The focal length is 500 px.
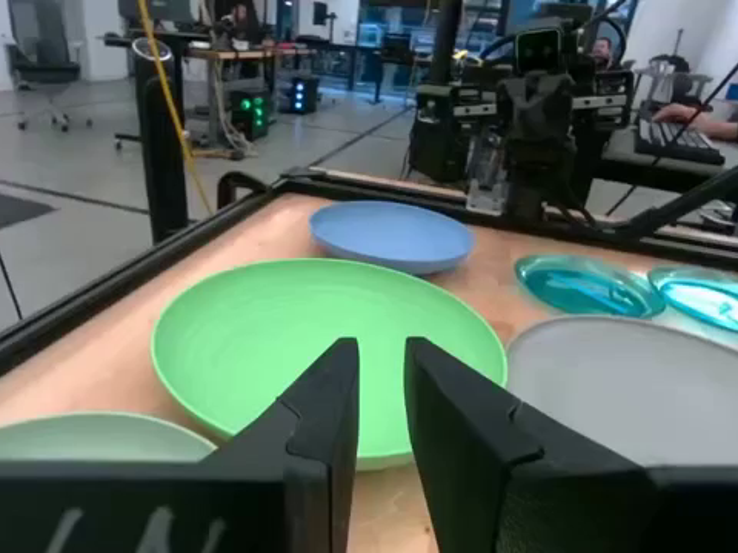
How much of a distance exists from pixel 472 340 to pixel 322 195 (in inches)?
17.60

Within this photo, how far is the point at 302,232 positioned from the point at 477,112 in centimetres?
25.1

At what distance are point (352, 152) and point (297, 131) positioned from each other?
39.42 inches

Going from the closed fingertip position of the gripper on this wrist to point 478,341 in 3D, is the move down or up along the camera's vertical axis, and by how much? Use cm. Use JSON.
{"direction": "down", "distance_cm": 2.9}

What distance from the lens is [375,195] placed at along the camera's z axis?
0.764 meters

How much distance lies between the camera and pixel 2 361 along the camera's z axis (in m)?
0.321

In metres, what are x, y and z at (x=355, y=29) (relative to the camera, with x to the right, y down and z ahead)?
(-0.134, -2.394, 4.834)

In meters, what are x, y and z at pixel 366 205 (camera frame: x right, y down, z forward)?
(-0.004, -0.095, 0.664)

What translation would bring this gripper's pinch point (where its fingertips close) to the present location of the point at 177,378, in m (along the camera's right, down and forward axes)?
(-0.125, 0.045, 0.198)

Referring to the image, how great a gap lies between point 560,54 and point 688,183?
0.655 metres

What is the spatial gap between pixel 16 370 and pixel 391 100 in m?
5.805

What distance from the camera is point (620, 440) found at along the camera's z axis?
13.67 inches

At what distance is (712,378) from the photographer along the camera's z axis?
43.3 cm

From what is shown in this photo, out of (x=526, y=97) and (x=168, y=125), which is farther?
(x=168, y=125)

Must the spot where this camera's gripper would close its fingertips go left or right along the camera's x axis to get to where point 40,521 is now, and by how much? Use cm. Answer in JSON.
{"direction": "left", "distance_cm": 2.6}

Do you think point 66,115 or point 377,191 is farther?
point 66,115

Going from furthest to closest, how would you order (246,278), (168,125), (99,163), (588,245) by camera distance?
(99,163), (168,125), (588,245), (246,278)

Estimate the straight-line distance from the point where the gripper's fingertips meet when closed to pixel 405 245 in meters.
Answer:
0.502

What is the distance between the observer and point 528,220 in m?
0.725

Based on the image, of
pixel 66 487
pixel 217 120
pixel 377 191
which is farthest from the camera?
pixel 217 120

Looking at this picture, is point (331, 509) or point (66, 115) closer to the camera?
point (331, 509)

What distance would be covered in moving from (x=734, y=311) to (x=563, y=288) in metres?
0.182

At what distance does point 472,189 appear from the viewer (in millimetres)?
831

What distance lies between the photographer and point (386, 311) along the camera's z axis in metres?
0.429

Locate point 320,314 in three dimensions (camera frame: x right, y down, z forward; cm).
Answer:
(-4.2, 3.2, 42.7)

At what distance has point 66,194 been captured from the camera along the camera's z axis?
3034 mm

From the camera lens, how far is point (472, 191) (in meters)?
0.821
